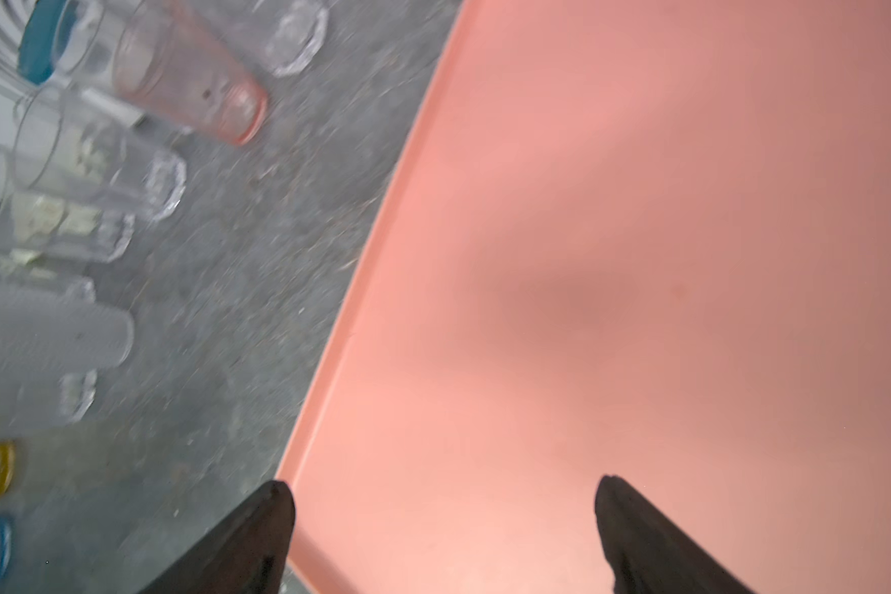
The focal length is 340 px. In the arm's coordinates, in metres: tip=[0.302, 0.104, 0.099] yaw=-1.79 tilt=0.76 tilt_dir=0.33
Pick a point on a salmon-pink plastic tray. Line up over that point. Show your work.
Salmon-pink plastic tray: at (643, 294)
Spot straight below the gripper: (517, 433)
Offset right in the picture ~ 0.062 m
Offset up in the picture ~ 0.063 m
Picture right, in the arm's axes = (cos(yaw), sin(yaw)) = (cos(-1.79), sin(-1.79)) = (-0.217, -0.976)
Picture up, in the arm's axes = (-sin(yaw), cos(yaw)) = (0.976, -0.217)
Move = offset right * picture right + offset up * picture up = 0.062 * (-0.217, -0.976) + 0.063 * (0.976, -0.217) = (0.048, -0.074) m
Goal = tip + move = (0.302, 0.104) + (0.048, -0.074) = (0.350, 0.030) m
Distance to move = sqrt(0.048**2 + (-0.074)**2) = 0.088 m
Already lined up (within 0.02 m)? 0.088 >= 0.02, so no
